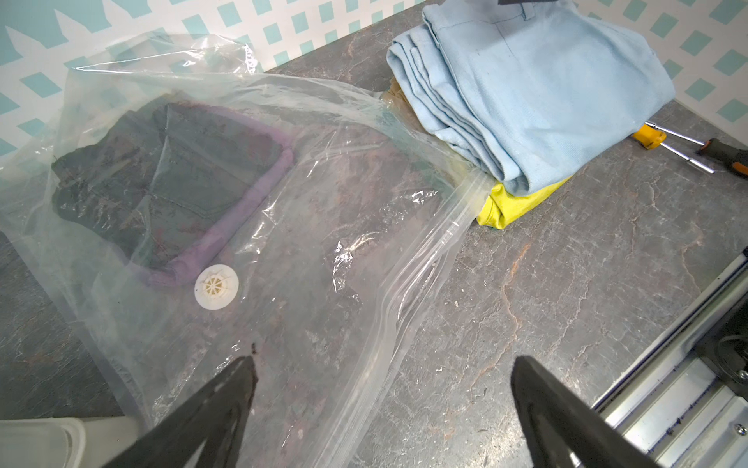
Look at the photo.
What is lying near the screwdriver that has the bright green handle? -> No screwdriver with a bright green handle is visible; the handle near the folded cloth is yellow-orange.
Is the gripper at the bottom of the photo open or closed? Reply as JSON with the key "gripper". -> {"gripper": "open"}
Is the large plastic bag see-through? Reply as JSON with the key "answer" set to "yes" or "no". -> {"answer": "yes"}
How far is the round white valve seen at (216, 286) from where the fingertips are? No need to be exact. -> 332 mm in a straight line.
